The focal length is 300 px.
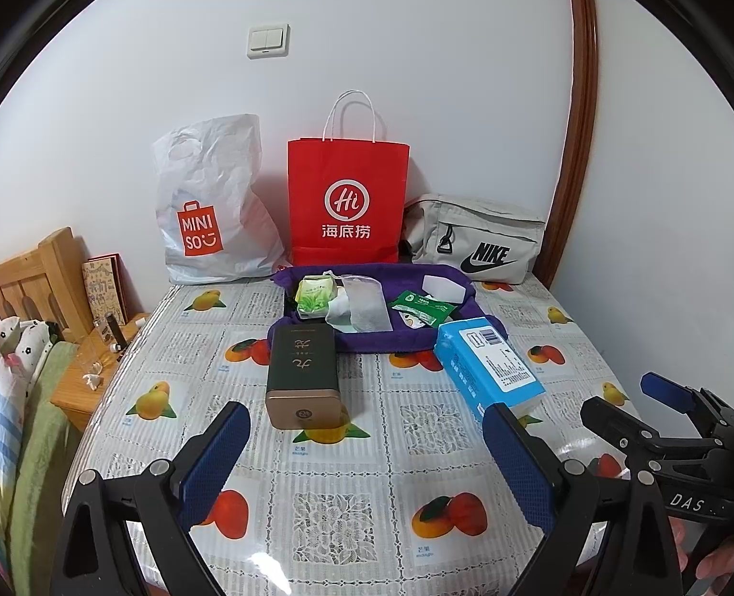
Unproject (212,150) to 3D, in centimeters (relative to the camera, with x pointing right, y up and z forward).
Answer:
(-25.5, 25.1, 39.8)

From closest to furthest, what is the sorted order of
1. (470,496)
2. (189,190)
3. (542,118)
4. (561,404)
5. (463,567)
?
(463,567), (470,496), (561,404), (189,190), (542,118)

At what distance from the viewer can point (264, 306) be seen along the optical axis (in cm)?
50.5

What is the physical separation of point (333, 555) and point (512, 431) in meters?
0.231

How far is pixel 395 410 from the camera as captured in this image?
34.9cm

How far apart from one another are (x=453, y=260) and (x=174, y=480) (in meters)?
0.623

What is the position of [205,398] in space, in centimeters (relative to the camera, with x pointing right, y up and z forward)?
(-21.1, -12.7, 32.6)

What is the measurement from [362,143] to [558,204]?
0.596 meters

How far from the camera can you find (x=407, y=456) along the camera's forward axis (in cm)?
29.3

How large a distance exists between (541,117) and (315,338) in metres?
0.789

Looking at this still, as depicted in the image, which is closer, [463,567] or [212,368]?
[463,567]

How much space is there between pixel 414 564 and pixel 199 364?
378 mm

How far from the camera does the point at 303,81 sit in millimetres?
503

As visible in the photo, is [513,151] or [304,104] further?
[513,151]

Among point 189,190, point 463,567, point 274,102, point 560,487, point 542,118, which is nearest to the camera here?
point 560,487

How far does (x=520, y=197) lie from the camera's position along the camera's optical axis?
70.4cm

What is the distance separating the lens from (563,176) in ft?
2.149

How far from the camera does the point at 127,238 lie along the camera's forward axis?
611 millimetres

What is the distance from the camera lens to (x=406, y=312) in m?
0.507

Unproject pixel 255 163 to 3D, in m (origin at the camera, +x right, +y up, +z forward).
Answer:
(-0.196, 0.242, 0.458)

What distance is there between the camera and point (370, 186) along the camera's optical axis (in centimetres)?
53.6

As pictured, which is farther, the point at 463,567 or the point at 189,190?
the point at 189,190

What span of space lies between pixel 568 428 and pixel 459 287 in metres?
0.307
